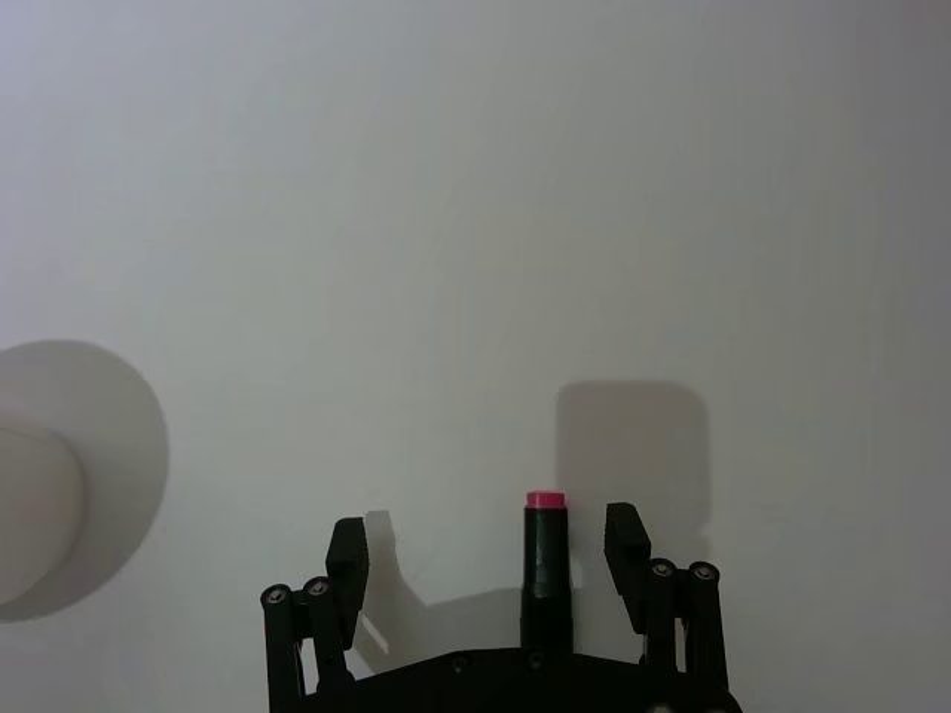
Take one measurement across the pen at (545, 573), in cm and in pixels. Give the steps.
Real size: about 1.5 cm
Opposite edges: (523, 573), (569, 573)
Apparent size = 569 - 523 = 46 px
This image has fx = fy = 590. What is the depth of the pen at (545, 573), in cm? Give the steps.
Distance from the camera = focal length * real size / apparent size = 590 * 1.5 / 46 = 19.2 cm
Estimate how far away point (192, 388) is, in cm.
21.7
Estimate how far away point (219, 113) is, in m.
0.250
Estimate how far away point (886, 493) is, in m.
0.209
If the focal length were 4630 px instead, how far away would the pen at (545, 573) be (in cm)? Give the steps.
Distance from the camera = focal length * real size / apparent size = 4630 * 1.5 / 46 = 151.0 cm
